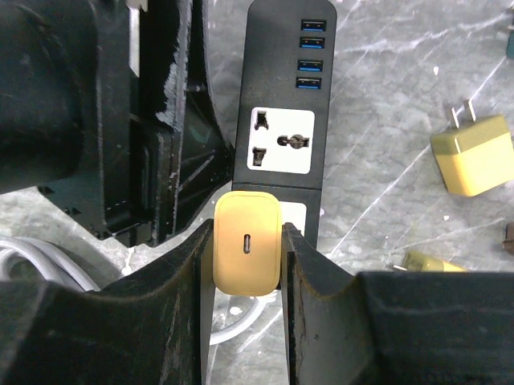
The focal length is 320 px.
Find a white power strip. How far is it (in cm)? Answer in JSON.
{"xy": [274, 126], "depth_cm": 16.8}
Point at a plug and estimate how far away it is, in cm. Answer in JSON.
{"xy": [474, 152], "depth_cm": 20.3}
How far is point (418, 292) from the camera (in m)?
0.032
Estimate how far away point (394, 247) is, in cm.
23.5
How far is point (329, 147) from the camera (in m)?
0.223
